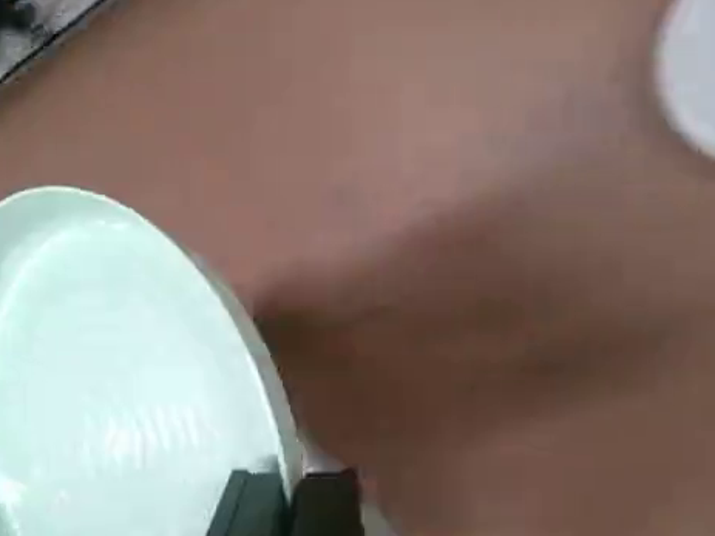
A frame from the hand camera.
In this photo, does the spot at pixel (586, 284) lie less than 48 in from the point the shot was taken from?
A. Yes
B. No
A. Yes
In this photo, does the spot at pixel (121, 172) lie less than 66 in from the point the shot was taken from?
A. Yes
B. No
A. Yes
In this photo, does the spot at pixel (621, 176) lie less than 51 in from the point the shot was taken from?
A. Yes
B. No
A. Yes
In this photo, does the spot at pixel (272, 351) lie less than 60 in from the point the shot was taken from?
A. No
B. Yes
B. Yes
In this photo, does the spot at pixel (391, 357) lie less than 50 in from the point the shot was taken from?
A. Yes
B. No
A. Yes
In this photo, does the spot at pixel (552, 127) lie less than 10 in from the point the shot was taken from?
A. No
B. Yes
A. No
